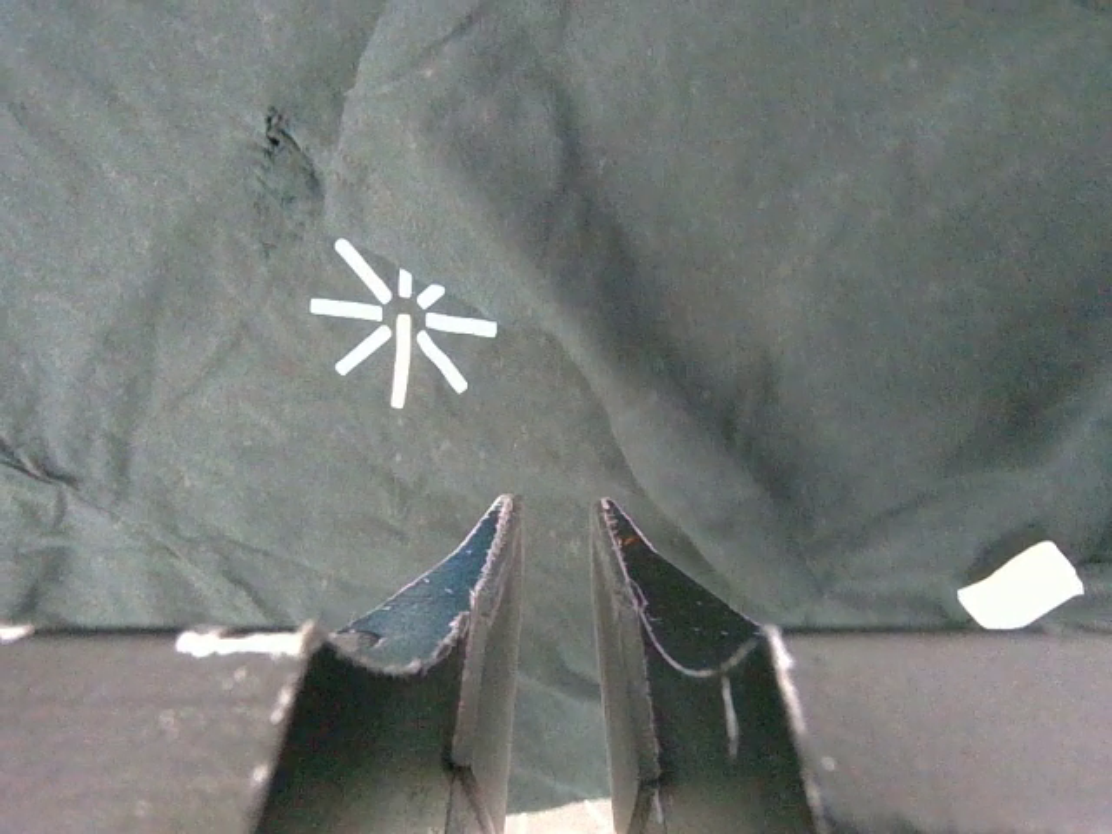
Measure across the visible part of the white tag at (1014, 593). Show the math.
Actual span ≈ 3.2 cm
Edges: (972, 618), (1069, 563)
Span in pixels = sqrt((1069 - 972)^2 + (618 - 563)^2) = 112 px
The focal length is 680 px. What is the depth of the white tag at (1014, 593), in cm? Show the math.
Distance = focal length * actual span / span in pixels = 680 * 3.2 / 112 = 19.4 cm
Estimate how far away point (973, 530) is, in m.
0.205
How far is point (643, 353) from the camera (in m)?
0.192
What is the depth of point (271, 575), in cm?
23.4
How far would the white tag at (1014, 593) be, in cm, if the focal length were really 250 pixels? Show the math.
Distance = focal length * actual span / span in pixels = 250 * 3.2 / 112 = 7.1 cm
